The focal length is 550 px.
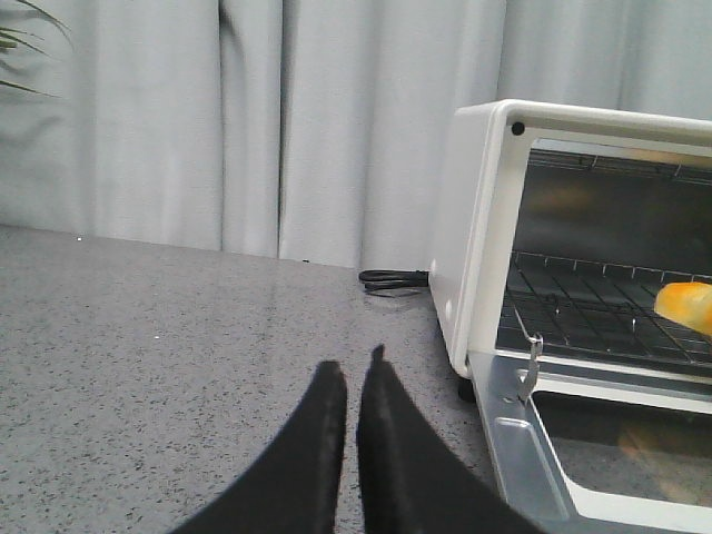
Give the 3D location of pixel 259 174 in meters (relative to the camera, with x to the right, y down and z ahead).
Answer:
(-0.117, -0.085, 0.660)

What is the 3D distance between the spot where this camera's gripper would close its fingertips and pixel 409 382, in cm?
29.6

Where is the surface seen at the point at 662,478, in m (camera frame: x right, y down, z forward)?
(0.175, 0.134, 0.317)

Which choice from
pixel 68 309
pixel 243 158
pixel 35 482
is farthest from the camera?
pixel 243 158

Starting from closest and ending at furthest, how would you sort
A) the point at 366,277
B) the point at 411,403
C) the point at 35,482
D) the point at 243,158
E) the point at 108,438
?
the point at 411,403 → the point at 35,482 → the point at 108,438 → the point at 366,277 → the point at 243,158

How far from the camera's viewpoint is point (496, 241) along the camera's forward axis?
0.339 metres

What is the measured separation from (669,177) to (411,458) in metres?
0.473

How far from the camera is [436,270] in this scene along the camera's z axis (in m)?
0.496

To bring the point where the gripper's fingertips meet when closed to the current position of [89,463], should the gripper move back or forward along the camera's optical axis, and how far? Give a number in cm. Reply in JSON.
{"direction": "forward", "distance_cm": 16.7}

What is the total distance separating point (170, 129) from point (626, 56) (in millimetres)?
553

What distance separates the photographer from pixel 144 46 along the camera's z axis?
0.646m

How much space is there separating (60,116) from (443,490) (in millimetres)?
730

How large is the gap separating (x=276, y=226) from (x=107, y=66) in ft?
0.896

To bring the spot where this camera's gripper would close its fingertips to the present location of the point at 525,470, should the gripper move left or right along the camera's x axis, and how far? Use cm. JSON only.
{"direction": "right", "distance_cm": 7.8}

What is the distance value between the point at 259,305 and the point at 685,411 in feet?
1.147

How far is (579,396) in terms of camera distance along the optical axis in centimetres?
33.7

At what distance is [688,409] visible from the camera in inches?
12.94

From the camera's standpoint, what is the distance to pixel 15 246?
626 millimetres

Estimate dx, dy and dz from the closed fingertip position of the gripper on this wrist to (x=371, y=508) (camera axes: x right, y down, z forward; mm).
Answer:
(3, 10, -27)

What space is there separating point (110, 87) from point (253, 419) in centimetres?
49.7

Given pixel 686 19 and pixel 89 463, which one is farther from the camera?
pixel 686 19

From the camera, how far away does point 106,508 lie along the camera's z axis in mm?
254

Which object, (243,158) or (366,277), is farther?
(243,158)

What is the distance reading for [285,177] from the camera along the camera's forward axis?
2.186ft

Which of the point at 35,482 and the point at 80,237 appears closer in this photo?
the point at 35,482

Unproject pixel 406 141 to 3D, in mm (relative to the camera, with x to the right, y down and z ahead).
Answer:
(61, -126, 673)

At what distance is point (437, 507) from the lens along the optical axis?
0.065m
